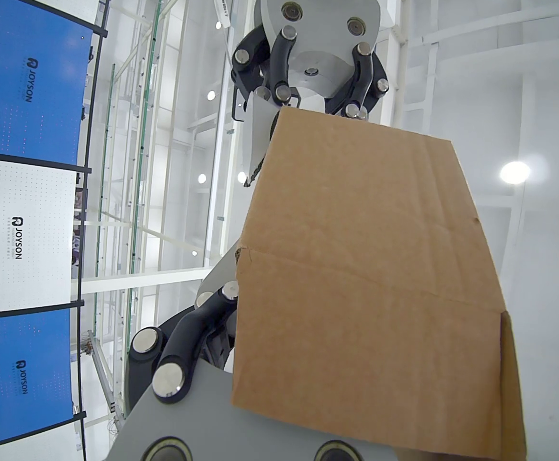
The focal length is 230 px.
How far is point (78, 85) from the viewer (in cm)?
194.2

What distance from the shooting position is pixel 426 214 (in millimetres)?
73

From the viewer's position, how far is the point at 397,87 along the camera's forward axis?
3493 millimetres

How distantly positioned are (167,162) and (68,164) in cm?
247.2

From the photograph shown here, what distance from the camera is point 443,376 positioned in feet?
0.176

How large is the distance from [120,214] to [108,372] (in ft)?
10.331

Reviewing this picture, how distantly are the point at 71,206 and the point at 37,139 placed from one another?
663 millimetres

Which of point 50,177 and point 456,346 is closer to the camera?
point 456,346

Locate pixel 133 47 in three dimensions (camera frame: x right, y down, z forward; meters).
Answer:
(-2.824, -3.533, 3.975)

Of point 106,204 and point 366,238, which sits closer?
point 366,238

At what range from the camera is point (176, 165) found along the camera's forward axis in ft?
14.613

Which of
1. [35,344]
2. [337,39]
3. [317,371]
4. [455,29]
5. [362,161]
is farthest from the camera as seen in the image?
[455,29]

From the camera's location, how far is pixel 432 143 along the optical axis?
8.9 cm

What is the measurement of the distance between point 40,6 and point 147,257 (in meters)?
3.993

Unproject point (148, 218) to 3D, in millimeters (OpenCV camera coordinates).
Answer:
(-2672, -218, 4415)

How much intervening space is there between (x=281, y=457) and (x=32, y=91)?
298.1cm

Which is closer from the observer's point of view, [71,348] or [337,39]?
[337,39]

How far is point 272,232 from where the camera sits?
66mm

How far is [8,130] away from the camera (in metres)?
1.607

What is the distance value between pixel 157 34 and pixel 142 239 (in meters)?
3.900

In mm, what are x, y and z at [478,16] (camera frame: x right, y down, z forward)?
(2471, -2626, 2548)

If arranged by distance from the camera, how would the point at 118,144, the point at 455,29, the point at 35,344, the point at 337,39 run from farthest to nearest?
1. the point at 118,144
2. the point at 455,29
3. the point at 35,344
4. the point at 337,39

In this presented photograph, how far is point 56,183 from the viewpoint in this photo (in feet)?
6.500
